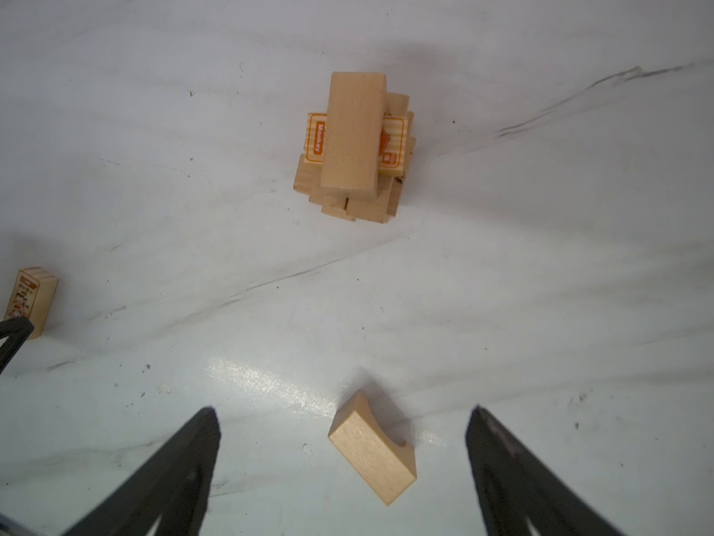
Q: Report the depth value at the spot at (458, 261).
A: It's 22.6 centimetres away.
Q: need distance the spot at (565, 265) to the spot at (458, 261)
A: That's roughly 7.1 centimetres.
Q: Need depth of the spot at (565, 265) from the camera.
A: Somewhere near 21.7 centimetres.
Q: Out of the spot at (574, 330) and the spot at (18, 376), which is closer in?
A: The spot at (574, 330) is the nearer one.
